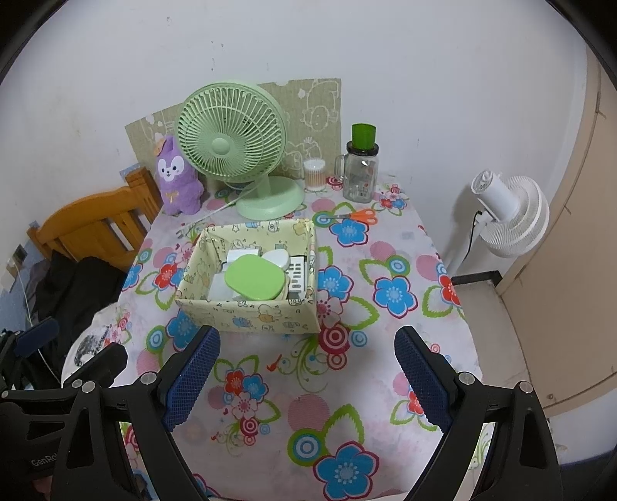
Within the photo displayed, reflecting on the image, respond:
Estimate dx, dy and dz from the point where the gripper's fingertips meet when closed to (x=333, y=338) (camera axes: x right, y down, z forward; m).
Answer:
(0.040, 0.077, 0.219)

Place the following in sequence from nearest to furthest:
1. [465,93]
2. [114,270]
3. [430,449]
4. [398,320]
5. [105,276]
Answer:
1. [430,449]
2. [398,320]
3. [465,93]
4. [105,276]
5. [114,270]

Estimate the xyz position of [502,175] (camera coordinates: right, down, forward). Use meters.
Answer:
(0.704, -0.316, 0.591)

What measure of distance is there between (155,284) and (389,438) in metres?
0.517

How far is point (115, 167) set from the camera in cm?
52.3

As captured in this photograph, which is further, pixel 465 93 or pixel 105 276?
pixel 105 276

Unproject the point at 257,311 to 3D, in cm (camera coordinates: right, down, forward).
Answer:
(-6.1, 6.1, 29.1)

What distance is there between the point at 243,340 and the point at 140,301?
261mm

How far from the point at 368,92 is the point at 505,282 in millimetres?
1270

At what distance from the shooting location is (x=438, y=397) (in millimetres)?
65

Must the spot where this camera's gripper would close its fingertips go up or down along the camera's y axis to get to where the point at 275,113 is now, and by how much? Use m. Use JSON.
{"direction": "up", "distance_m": 0.279}

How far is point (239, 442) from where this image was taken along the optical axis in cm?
25.1

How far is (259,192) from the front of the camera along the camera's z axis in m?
0.546

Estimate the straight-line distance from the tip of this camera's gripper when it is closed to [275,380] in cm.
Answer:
23.0

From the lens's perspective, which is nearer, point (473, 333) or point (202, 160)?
point (202, 160)

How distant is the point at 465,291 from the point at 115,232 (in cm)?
177.7

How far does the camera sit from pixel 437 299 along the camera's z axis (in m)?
0.372

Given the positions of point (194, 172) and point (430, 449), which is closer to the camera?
point (430, 449)

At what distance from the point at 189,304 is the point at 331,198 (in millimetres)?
416

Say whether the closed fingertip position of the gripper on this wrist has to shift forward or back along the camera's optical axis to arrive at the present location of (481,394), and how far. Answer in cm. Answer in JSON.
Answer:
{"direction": "back", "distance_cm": 7.4}

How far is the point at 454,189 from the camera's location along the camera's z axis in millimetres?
680

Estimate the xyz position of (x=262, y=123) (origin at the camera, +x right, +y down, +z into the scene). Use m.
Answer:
(-0.071, -0.223, 0.328)

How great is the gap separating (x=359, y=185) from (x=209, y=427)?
54.8cm

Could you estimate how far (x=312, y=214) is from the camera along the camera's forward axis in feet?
1.756

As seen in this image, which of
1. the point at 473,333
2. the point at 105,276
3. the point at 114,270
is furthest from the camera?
the point at 473,333

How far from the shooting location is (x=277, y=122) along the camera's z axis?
0.338m

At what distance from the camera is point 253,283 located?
0.344 meters
